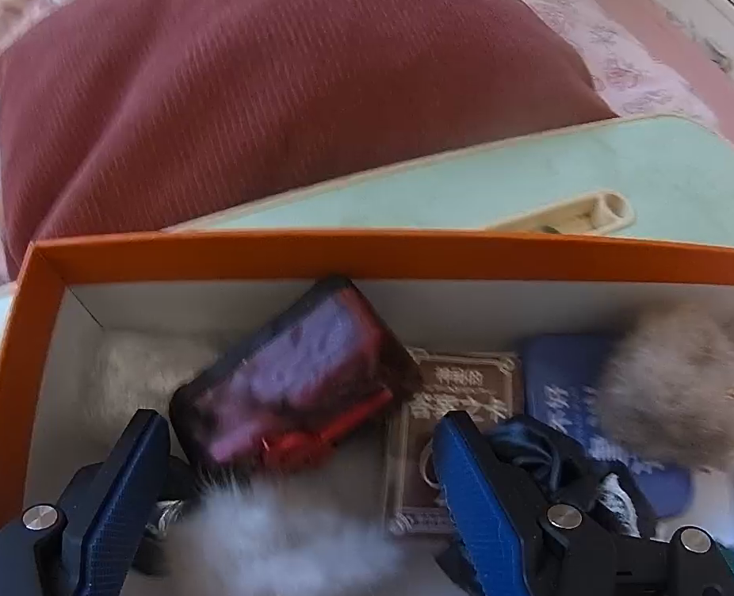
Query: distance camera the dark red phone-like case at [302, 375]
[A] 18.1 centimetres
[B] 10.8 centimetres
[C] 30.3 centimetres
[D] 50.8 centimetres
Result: [B] 10.8 centimetres
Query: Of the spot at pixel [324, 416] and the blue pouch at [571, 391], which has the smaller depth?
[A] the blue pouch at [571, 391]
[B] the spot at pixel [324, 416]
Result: [B] the spot at pixel [324, 416]
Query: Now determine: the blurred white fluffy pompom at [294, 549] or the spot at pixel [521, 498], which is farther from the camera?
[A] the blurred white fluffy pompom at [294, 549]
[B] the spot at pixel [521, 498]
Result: [A] the blurred white fluffy pompom at [294, 549]
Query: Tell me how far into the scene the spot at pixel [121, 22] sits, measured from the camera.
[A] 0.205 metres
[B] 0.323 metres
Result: [A] 0.205 metres
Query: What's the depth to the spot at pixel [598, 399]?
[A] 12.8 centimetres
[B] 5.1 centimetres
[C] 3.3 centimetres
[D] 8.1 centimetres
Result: [A] 12.8 centimetres
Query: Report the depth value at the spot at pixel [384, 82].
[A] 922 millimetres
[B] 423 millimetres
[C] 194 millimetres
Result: [C] 194 millimetres
